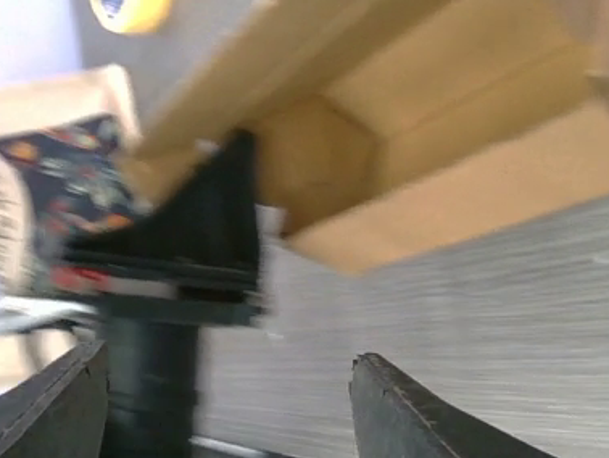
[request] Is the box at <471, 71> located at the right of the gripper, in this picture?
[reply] yes
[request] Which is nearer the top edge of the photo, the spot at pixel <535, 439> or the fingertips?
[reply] the fingertips
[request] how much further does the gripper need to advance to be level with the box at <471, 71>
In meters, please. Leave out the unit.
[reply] 0.196
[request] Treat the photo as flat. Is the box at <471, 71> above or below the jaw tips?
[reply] above
